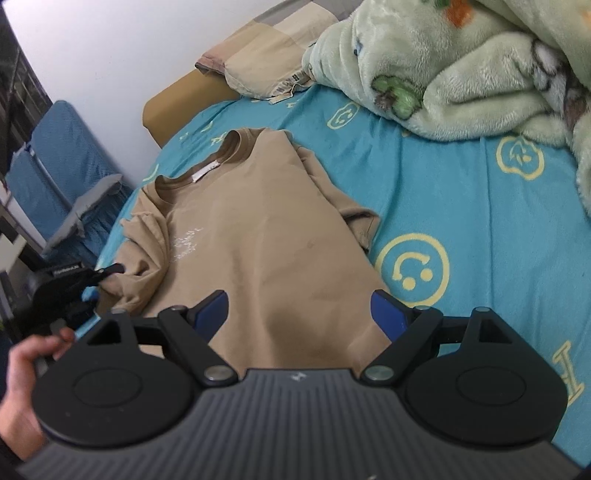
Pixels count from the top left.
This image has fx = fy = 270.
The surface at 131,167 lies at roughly one thousand one hundred eleven millimetres from the camera.
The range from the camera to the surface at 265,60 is six hundred sixty-two millimetres.
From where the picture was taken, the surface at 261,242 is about two hundred forty-nine millimetres away.
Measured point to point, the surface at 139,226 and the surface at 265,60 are five hundred seventy-eight millimetres apart.
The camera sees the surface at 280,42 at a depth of six hundred sixty-one millimetres.
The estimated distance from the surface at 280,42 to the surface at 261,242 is six hundred eighty-four millimetres.
